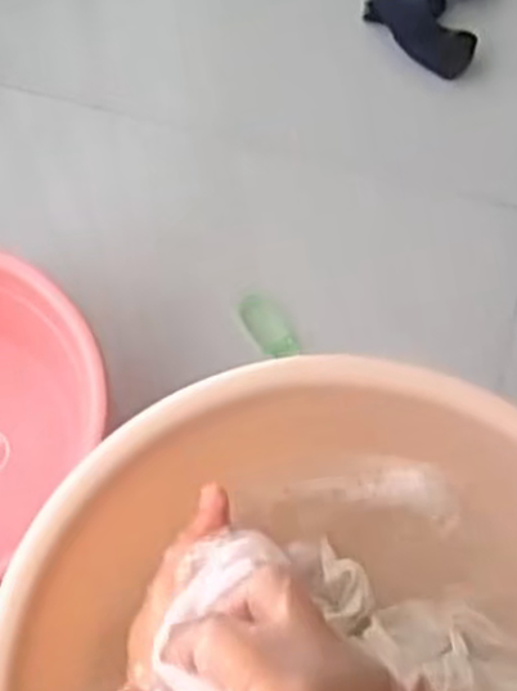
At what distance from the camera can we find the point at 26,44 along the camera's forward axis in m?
1.651

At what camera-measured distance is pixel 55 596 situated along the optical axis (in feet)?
1.575

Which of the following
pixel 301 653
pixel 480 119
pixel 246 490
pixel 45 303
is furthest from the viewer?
pixel 480 119

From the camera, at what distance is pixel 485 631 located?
54.3 centimetres

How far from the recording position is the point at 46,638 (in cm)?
47.3

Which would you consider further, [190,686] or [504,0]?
[504,0]

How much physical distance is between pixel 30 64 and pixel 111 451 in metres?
1.342

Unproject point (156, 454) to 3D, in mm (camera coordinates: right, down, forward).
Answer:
(-54, 57, 517)

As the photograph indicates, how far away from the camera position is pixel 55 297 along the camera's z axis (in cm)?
79.9

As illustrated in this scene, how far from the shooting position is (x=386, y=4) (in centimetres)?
103.3

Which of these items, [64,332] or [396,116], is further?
[396,116]

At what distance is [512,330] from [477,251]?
0.079 metres

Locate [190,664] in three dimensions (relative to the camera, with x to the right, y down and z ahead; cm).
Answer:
(-2.4, 11.3, 35.4)

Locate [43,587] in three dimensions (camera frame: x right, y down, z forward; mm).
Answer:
(-104, 116, 474)

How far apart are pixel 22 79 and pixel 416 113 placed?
876mm

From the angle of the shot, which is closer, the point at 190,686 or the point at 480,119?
the point at 190,686

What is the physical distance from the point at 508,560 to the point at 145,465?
0.655 feet

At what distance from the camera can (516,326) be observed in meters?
0.919

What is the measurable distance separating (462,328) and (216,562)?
1.775 feet

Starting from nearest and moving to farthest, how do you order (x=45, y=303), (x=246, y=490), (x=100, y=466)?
(x=100, y=466) → (x=246, y=490) → (x=45, y=303)

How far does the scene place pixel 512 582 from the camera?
21.14 inches

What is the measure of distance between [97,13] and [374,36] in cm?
94.8

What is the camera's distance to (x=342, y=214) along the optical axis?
3.212ft
